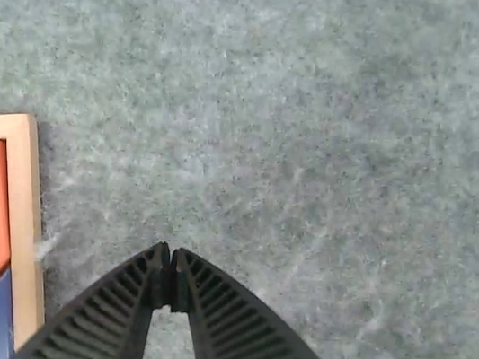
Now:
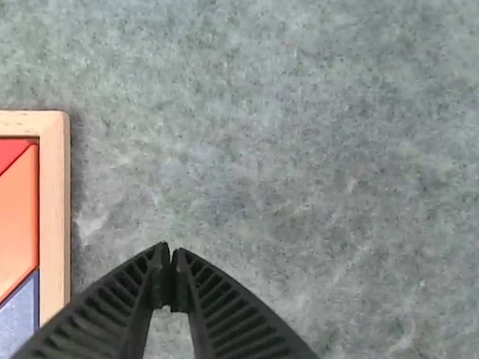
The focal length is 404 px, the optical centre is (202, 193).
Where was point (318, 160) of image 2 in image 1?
[262, 154]
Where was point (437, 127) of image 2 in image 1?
[377, 106]
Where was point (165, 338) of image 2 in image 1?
hidden
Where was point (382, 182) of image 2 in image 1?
[329, 167]
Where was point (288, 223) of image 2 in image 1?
[241, 221]
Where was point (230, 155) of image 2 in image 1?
[175, 162]
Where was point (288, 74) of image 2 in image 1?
[221, 75]
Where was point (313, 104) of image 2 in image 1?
[250, 101]
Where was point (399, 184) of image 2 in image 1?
[347, 166]
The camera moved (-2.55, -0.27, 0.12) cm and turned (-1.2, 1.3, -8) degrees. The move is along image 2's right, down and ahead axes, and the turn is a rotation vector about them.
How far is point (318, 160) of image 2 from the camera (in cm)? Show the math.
Same point in image 1: (262, 154)
Lens distortion: small
Without the rotation = (262, 154) rotated by (1.2, -1.3, 8) degrees = (258, 154)
Shift in x = 258 - 318 = -60 px
Pixels from centre = 258 - 202 = 56 px
Depth = (focal length * move right - pixels from centre * move ahead) / shift = (404 * (-2.55) - 56 * 0.12) / (-60) = (-1030.2 - 6.72) / (-60) = -1036.92 / (-60) = 17.3 cm
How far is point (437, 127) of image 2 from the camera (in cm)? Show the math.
Same point in image 1: (377, 106)
Lens distortion: small
Without the rotation = (377, 106) rotated by (1.2, -1.3, 8) degrees = (378, 123)
Shift in x = 378 - 437 = -59 px
Pixels from centre = 378 - 202 = 176 px
Depth = (focal length * move right - pixels from centre * move ahead) / shift = (404 * (-2.55) - 176 * 0.12) / (-59) = (-1030.2 - 21.12) / (-59) = -1051.32 / (-59) = 17.8 cm
